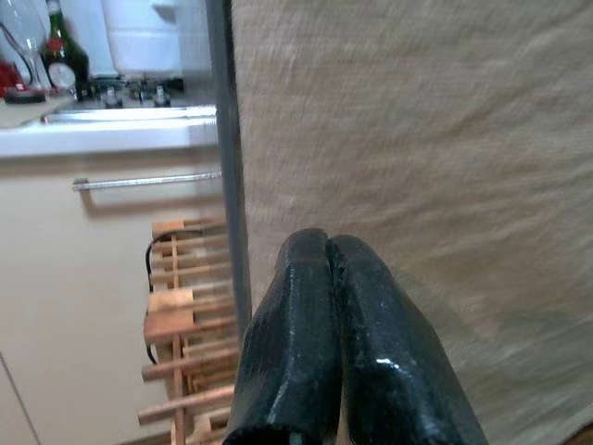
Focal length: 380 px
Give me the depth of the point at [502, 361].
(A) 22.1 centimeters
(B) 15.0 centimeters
B
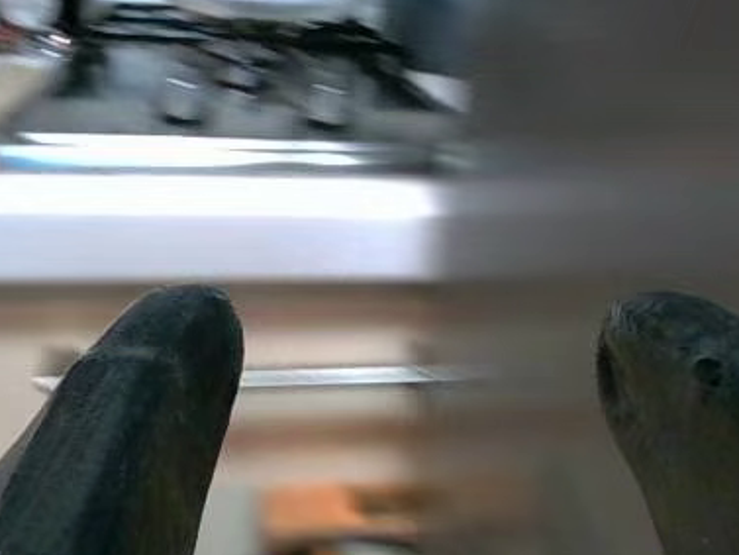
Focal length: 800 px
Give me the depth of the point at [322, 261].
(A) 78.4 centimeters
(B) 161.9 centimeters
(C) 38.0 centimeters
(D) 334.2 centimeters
C
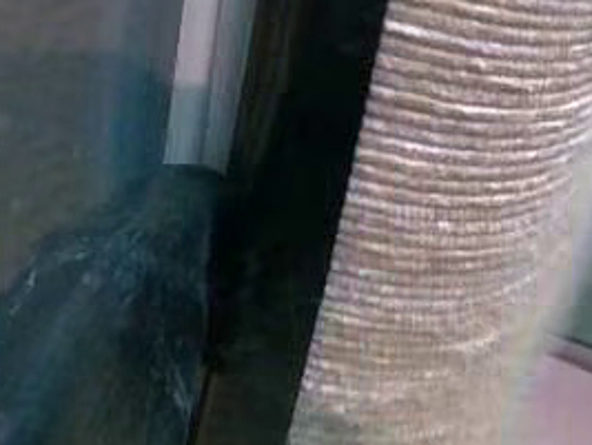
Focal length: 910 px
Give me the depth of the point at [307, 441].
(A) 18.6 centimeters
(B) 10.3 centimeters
B
